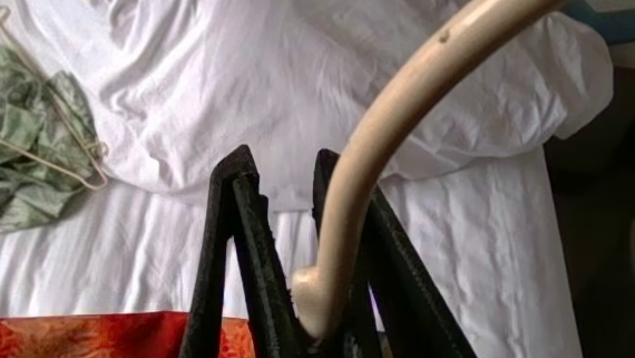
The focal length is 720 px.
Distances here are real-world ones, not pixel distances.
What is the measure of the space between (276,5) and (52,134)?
37.3 cm

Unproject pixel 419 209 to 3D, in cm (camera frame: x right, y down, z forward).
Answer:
(14.5, 4.4, 107.5)

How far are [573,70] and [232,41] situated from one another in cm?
53.2

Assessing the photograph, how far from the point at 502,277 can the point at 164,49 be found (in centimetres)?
55.4

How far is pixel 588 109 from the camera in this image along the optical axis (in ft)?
3.892

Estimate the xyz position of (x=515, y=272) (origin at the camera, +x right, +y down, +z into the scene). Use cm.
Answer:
(26.8, 12.9, 102.0)

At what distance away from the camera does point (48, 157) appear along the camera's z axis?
1.009m

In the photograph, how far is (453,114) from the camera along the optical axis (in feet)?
3.401

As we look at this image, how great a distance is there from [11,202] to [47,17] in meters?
0.274

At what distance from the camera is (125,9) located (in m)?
0.956

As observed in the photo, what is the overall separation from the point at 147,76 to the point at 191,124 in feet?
0.297

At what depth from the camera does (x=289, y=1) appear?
0.959 m

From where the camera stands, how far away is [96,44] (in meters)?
0.980

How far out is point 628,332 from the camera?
1446 millimetres

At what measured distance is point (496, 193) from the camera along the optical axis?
1.115 m

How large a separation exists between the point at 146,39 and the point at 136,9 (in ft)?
0.140

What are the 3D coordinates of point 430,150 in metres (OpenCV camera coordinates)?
(0.157, -0.041, 1.053)

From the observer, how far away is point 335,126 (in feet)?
3.206
